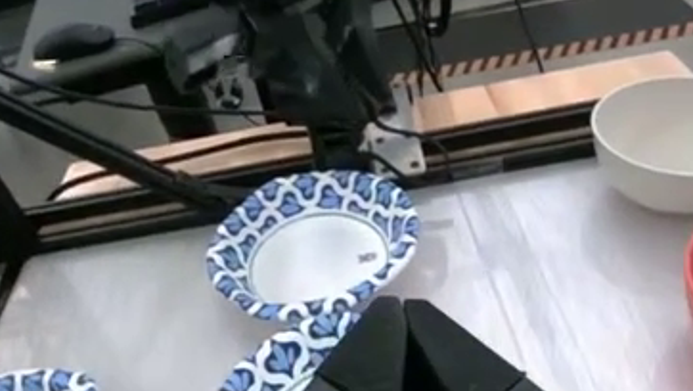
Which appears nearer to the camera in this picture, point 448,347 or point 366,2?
point 448,347

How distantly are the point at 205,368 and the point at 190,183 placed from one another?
0.200m

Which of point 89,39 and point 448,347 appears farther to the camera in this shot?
point 89,39

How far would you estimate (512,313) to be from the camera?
496 millimetres

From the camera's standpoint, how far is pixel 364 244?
1.856 feet

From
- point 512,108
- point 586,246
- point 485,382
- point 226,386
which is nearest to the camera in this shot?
point 485,382

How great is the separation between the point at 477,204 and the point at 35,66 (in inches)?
25.70

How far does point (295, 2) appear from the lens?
40.2 cm

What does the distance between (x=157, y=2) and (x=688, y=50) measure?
2.202 m

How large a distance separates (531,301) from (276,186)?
256 millimetres

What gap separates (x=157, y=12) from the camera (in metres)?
0.914

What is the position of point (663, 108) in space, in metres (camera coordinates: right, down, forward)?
(0.294, -0.080, 0.579)

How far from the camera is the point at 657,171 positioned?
48.6 centimetres

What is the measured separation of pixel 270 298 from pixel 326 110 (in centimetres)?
18.7

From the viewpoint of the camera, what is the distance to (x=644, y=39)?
8.334 feet

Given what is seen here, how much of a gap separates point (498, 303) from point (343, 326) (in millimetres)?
140

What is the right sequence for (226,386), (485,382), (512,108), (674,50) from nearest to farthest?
(485,382), (226,386), (512,108), (674,50)

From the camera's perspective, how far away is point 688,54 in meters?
2.383

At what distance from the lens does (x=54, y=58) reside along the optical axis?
2.847ft

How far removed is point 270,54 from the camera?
410mm

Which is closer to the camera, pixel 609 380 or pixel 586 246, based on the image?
pixel 609 380

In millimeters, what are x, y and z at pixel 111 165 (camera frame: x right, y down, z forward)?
(-226, -28, 592)

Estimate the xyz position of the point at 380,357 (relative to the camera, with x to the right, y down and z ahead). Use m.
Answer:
(0.004, 0.021, 0.078)
